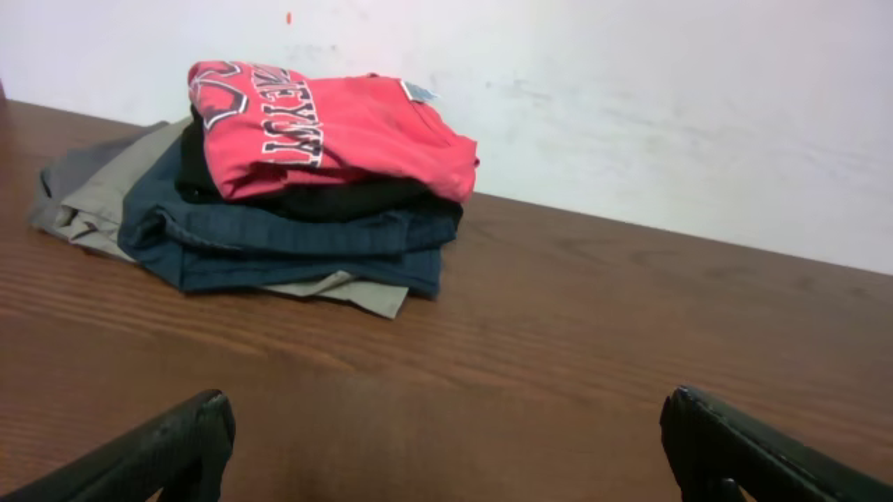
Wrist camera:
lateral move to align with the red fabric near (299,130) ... 4.5 inches left
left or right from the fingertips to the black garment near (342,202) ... Left
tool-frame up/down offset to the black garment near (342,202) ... 2.0 inches down
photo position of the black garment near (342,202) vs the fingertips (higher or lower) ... Higher
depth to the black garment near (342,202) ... 14.1 inches
